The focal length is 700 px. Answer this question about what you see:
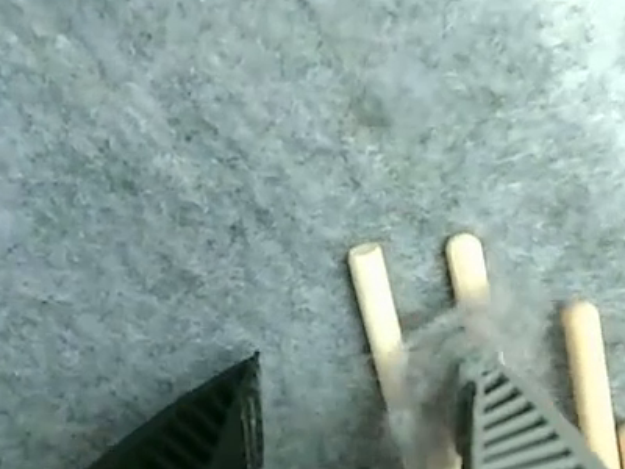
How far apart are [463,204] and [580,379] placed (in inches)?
1.50

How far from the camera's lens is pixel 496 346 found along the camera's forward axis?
0.126 metres

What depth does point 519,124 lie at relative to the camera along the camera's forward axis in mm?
113

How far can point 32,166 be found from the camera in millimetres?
116

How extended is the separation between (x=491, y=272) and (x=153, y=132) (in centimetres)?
6.1

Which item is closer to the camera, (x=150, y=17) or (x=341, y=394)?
(x=150, y=17)

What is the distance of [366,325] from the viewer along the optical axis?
0.123 m

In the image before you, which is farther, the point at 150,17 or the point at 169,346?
the point at 169,346

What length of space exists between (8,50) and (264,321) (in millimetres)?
60

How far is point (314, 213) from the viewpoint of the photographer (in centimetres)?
11.8

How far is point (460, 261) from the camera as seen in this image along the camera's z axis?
118 millimetres

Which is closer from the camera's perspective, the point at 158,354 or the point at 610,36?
the point at 610,36

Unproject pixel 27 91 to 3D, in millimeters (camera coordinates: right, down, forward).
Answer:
(-45, -22, 111)

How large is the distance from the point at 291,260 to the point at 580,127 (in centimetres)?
5.1

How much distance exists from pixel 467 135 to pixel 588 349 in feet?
0.139

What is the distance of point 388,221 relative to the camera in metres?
0.119

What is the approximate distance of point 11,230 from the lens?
120 mm

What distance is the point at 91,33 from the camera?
10.8cm

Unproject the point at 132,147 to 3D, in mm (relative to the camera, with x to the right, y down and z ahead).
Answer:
(-29, -14, 114)

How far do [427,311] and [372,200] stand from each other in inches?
0.91

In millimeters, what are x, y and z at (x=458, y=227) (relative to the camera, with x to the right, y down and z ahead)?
(24, -1, 119)
